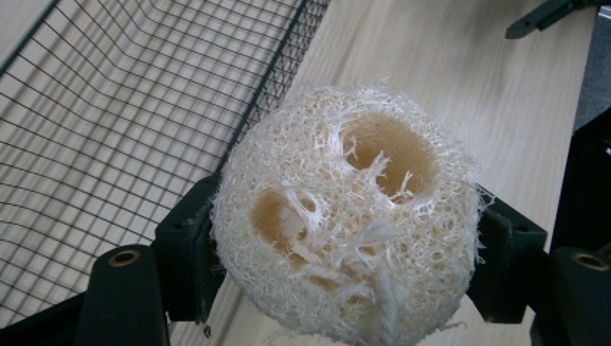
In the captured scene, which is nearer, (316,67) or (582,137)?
(316,67)

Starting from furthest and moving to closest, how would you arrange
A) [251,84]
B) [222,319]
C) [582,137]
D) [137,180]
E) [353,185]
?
[582,137]
[251,84]
[137,180]
[222,319]
[353,185]

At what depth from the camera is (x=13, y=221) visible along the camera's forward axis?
23.4 centimetres

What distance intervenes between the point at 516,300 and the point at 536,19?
233mm

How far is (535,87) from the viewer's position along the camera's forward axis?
0.913ft

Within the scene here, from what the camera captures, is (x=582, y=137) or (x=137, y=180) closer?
(x=137, y=180)

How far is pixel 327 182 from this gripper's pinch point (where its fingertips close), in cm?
4.7

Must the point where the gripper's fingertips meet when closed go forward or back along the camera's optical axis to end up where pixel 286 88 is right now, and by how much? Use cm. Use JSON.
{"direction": "forward", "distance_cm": 15.6}

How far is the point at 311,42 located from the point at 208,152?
134 mm

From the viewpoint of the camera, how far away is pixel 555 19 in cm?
22.4

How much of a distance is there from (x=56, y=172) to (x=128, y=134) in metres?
0.061

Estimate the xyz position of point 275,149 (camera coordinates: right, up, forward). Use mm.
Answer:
(-7, 5, 70)

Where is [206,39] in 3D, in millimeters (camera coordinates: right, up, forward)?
(-88, 119, 278)

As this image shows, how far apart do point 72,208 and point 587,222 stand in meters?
0.577

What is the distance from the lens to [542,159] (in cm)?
26.2

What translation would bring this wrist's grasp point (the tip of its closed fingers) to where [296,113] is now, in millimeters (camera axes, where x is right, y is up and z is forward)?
(-12, 21, -40)

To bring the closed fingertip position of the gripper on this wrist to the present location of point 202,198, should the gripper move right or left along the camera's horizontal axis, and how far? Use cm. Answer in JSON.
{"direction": "left", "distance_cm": 3.7}

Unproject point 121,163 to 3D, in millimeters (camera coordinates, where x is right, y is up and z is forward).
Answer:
(-146, 8, 248)

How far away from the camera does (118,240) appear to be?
0.234m

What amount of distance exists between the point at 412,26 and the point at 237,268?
0.295 metres

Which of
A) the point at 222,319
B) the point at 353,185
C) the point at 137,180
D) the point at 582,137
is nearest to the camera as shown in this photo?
the point at 353,185

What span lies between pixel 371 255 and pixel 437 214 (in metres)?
0.017

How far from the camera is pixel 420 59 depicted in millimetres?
281

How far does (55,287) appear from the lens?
0.224m

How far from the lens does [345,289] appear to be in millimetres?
61

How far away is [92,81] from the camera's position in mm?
263

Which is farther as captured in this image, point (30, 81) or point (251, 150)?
point (30, 81)
